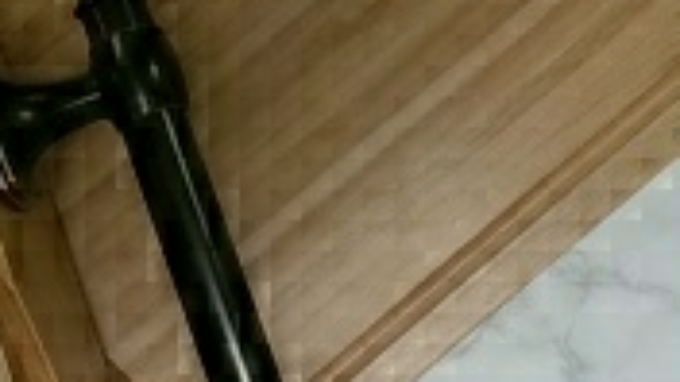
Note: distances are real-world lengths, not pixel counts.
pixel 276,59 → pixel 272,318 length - 95 mm.
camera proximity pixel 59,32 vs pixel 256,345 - Pixel 256,345.
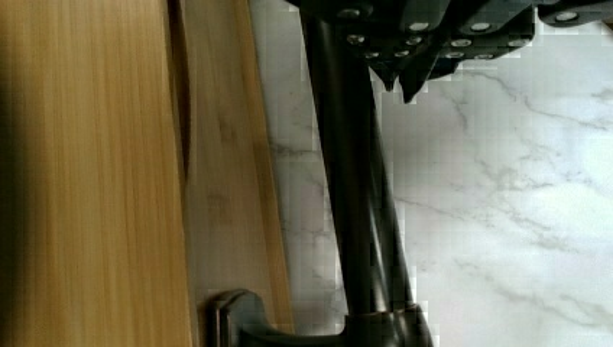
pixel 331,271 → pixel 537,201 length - 109 mm.
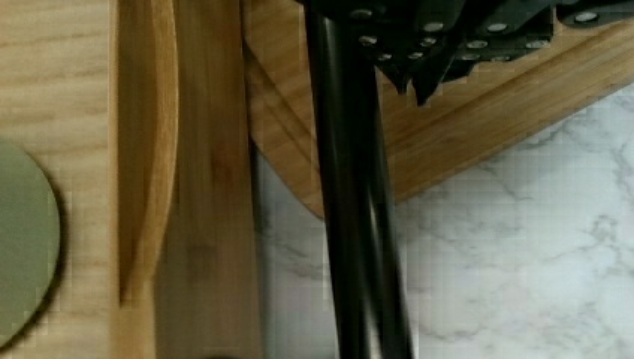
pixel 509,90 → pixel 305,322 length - 148 mm.
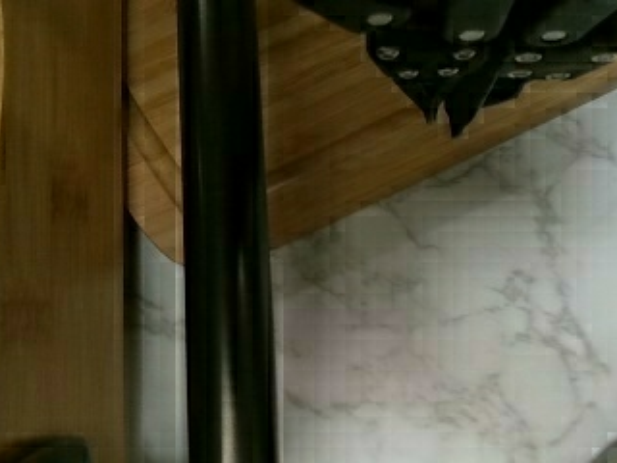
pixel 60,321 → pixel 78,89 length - 74 mm.
